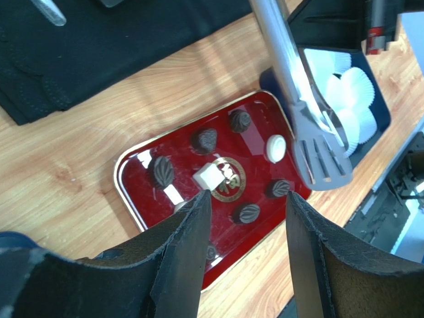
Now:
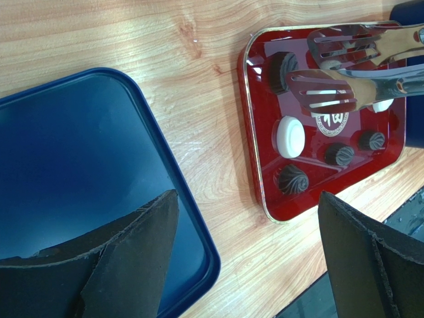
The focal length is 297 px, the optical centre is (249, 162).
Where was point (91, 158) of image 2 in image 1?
hidden
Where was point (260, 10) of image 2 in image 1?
[126, 133]
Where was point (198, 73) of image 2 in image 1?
[83, 201]
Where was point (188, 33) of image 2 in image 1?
[66, 177]
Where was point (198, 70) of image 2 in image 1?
[83, 199]
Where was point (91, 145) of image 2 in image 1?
hidden
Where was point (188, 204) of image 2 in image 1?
hidden
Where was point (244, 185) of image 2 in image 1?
hidden
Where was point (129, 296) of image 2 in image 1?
on the gripper
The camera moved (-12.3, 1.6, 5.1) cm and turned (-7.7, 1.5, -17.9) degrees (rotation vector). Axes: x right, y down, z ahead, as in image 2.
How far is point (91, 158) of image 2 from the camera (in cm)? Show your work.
In image 1: hidden, so can't triangulate
Estimated depth ≈ 18.6 cm
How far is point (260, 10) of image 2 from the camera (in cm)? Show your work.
In image 1: (126, 133)
Lens distortion: small
Corrected for the turn = (126, 133) rotated by (7.7, -1.5, 17.9) degrees = (135, 52)
Shift in x = 135 − 260 = -125 px
Pixels from centre = 135 − 249 = -114 px
Depth = (focal length × move right − pixels from centre × move ahead) ÷ shift = (297 × (-12.3) − (-114) × 5.1) ÷ (-125) = (-3653.1 − (-581.4)) ÷ (-125) = -3071.7 ÷ (-125) = 24.6 cm
